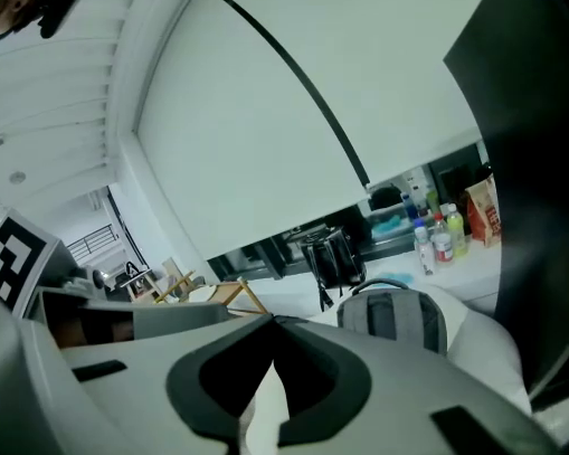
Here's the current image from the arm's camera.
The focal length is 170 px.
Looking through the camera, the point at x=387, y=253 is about 80.9 centimeters away.
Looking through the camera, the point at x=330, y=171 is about 69.8 centimeters away.
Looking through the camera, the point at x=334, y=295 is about 78.1 centimeters away.
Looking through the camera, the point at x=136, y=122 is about 131.1 centimeters away.
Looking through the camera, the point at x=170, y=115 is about 102.4 centimeters away.
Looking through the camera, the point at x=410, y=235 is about 77.3 centimeters away.
